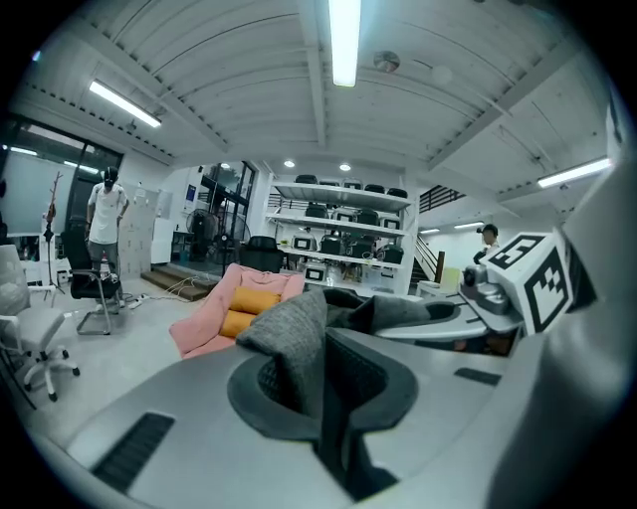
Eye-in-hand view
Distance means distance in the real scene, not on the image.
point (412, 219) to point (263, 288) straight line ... 200.5 cm
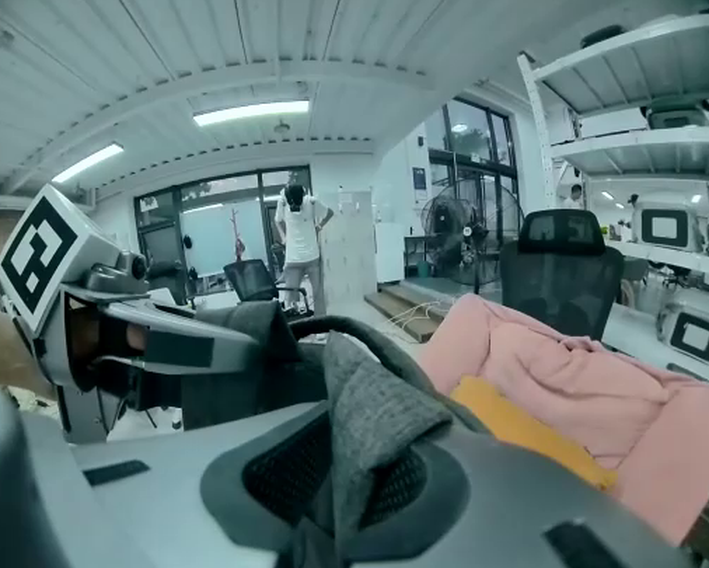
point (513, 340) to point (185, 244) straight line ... 478.5 cm
